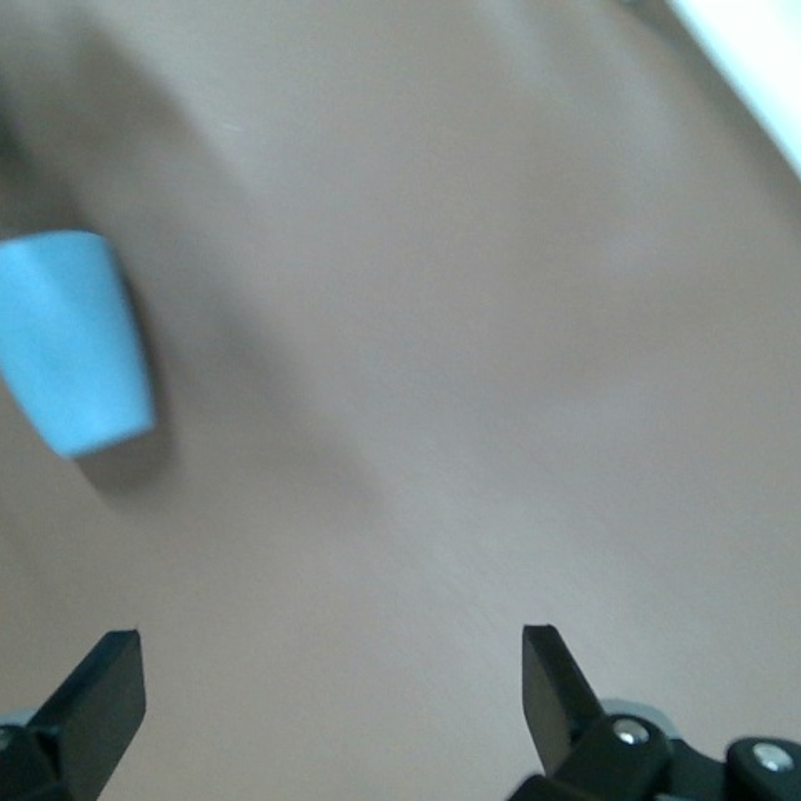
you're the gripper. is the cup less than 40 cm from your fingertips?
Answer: Yes
